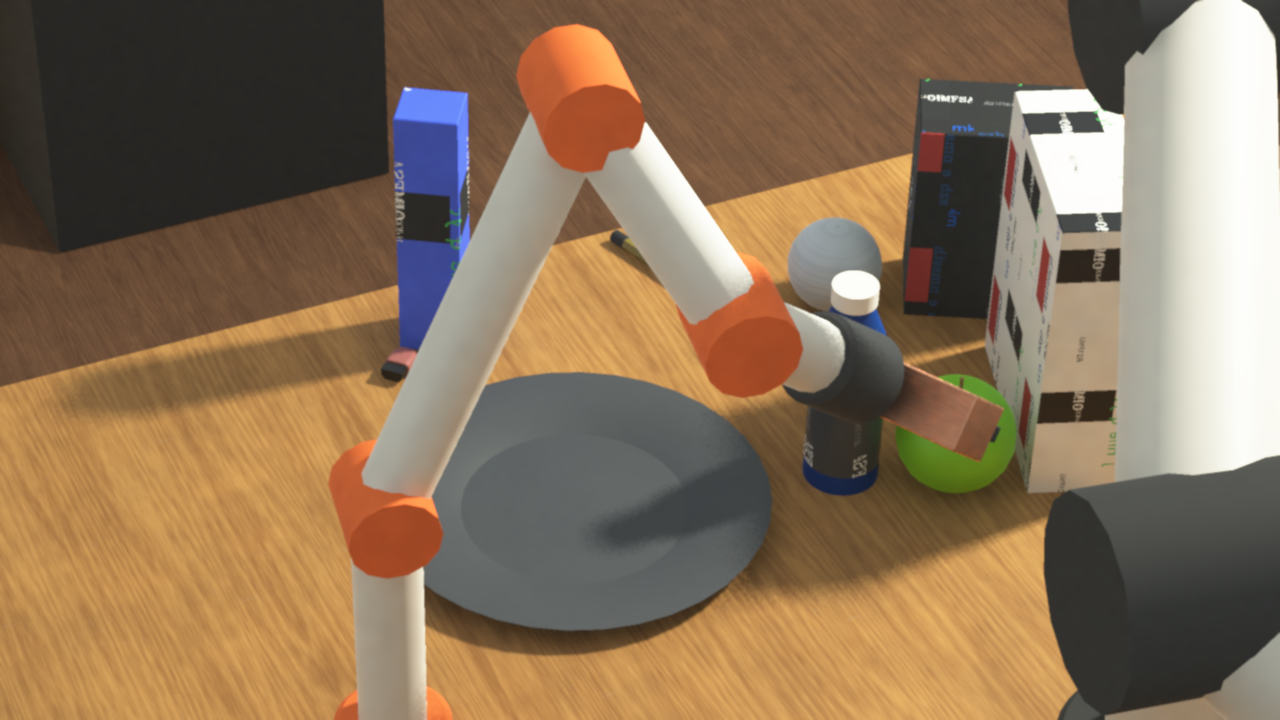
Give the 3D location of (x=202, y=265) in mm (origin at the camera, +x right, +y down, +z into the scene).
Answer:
(-517, -112, 3618)

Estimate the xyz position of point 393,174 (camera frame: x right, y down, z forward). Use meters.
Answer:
(-0.304, -0.229, 3.776)

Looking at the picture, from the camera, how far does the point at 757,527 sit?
6.445 feet

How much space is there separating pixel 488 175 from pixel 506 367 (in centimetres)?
168.7

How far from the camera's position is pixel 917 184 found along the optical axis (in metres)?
2.099

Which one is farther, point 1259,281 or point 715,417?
point 715,417

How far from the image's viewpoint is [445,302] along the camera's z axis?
5.309 ft

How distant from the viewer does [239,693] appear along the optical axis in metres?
1.854

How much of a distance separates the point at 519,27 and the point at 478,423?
2.063m

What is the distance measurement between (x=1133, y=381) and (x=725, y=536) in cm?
59.2

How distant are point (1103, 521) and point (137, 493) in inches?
34.13

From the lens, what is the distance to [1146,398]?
4.556ft

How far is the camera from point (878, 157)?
3.830 metres

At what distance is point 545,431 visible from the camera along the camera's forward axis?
2049 millimetres

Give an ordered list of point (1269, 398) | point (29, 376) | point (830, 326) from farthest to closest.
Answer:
1. point (29, 376)
2. point (830, 326)
3. point (1269, 398)

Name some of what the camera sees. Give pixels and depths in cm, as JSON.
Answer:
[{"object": "ball", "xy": [830, 258], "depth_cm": 212.5}, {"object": "box", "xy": [429, 203], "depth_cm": 204.5}]

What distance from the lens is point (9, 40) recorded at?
3.582 metres

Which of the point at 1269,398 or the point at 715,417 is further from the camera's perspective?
the point at 715,417
